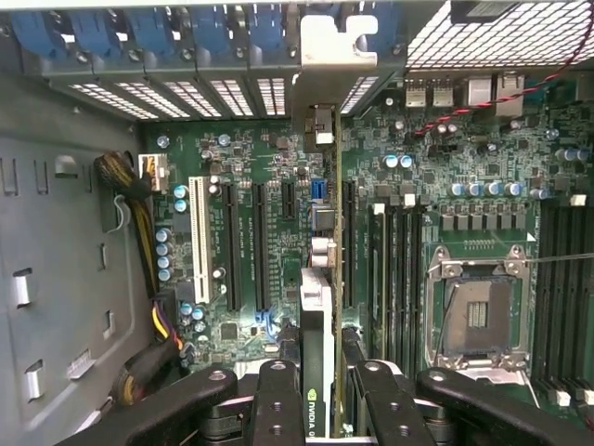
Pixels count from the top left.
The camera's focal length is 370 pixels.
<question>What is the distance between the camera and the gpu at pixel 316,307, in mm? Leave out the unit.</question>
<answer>131</answer>
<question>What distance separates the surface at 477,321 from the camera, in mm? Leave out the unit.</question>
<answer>269</answer>
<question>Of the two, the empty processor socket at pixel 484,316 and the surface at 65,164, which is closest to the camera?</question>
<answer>surface at 65,164</answer>
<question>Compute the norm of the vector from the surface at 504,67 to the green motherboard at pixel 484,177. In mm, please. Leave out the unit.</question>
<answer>74</answer>
